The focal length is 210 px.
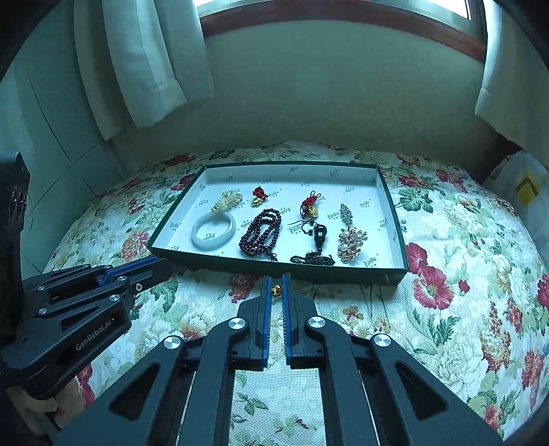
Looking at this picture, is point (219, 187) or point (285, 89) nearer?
point (219, 187)

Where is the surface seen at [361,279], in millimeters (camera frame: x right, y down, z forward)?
(92, 54, 212)

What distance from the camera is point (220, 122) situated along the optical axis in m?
0.54

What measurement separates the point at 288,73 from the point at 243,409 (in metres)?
0.64

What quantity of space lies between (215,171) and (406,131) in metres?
0.51

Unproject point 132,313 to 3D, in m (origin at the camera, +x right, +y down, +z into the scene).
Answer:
(-0.198, 0.114, 0.221)

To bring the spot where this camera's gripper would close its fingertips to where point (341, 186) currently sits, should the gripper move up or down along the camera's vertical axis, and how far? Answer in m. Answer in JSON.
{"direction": "up", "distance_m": 0.111}

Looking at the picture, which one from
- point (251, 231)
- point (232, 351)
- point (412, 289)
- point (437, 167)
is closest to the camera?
point (232, 351)

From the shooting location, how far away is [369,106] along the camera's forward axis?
1.459 feet

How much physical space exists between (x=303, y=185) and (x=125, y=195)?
1.504 ft

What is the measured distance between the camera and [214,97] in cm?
48.9

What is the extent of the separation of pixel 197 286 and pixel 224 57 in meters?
0.56

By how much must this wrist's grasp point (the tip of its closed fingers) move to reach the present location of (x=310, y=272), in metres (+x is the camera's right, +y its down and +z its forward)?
(0.034, 0.010, 0.090)

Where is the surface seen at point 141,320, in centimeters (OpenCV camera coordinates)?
(-17.7, 11.9, 21.4)

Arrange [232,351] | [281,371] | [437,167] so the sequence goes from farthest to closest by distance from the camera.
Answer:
1. [437,167]
2. [281,371]
3. [232,351]

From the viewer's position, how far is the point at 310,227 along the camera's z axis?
29.1cm

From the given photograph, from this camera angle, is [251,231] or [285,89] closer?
[251,231]

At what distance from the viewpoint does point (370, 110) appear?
45.2cm

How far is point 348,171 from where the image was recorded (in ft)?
1.14

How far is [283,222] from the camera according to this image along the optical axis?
305mm

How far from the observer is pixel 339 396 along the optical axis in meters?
0.04

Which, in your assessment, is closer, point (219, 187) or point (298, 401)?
point (298, 401)

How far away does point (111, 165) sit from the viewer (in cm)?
62.6

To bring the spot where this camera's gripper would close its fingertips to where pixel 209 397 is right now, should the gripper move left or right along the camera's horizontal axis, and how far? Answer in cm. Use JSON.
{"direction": "left", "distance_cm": 1.9}

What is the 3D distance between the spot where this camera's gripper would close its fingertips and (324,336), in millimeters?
64

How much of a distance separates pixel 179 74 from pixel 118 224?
1.242 feet

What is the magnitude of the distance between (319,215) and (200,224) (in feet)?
0.60
